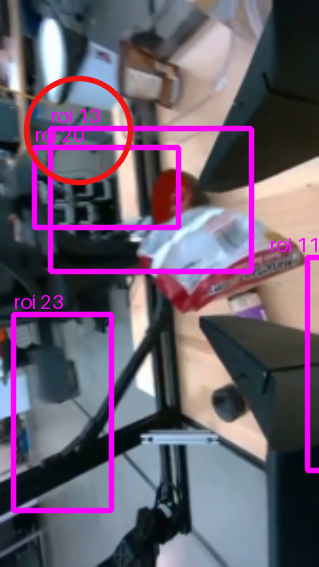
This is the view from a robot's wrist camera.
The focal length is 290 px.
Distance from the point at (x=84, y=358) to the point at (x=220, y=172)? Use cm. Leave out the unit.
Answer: 371.3
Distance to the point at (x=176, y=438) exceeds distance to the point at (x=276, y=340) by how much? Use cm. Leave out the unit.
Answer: 48.6
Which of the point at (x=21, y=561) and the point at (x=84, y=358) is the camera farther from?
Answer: point at (x=21, y=561)
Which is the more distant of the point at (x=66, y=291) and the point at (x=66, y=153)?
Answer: point at (x=66, y=153)
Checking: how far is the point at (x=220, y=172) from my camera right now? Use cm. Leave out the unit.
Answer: 9.0
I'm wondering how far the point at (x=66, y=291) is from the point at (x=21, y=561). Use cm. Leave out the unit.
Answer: 744.8
